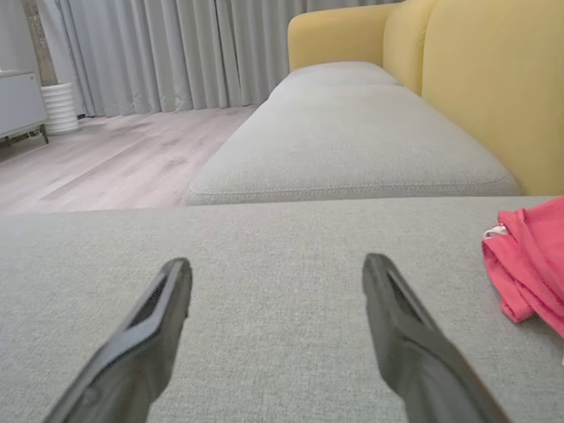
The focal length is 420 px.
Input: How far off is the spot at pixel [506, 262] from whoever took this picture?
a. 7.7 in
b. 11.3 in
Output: b
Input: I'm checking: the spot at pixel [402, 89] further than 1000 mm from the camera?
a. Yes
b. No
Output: a
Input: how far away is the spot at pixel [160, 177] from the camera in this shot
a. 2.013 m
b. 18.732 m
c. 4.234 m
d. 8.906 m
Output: a
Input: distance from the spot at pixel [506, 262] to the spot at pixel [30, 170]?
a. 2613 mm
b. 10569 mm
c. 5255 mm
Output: a
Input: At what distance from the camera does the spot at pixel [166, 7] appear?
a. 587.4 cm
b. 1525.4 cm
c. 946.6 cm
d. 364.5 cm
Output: d
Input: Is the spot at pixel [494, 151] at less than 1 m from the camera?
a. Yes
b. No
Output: a
